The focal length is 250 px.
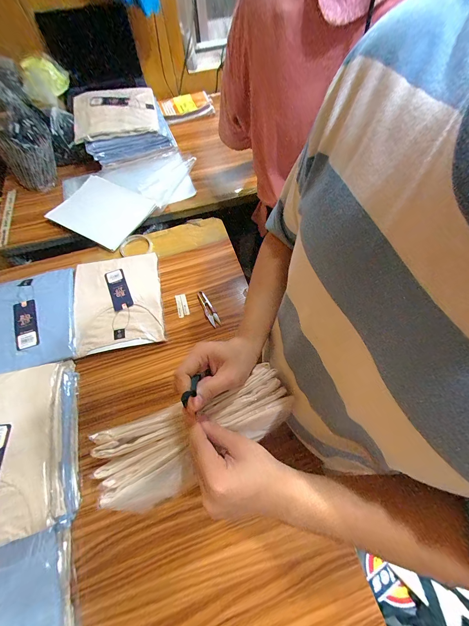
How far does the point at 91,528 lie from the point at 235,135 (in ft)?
2.939

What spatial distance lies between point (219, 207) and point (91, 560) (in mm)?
868

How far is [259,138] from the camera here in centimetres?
52.0

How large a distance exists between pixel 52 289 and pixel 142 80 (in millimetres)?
1107

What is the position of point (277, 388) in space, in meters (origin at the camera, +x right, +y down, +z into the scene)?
(0.057, 0.101, 0.331)

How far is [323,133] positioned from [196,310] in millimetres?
451

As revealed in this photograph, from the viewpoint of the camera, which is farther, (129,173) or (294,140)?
(129,173)

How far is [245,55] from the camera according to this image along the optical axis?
0.445 m

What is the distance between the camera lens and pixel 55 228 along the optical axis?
2.312 feet

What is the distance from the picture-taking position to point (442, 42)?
0.528 feet

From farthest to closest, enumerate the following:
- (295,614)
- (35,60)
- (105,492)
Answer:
(35,60)
(295,614)
(105,492)

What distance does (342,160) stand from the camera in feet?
0.691

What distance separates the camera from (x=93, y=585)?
402 mm

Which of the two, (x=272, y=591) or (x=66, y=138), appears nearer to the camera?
(x=272, y=591)

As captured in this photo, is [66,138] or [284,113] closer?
[284,113]

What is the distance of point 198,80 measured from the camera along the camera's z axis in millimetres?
1005

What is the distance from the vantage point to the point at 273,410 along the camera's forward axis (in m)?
0.323

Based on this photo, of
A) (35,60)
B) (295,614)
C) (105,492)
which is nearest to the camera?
(105,492)

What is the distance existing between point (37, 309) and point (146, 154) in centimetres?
58.7

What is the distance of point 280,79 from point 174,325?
20.37 inches

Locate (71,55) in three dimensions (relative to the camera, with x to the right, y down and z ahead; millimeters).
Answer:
(-498, -787, 755)

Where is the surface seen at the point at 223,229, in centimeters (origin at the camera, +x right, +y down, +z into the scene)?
(-3.2, -24.3, 72.0)

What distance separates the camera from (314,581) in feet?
1.315
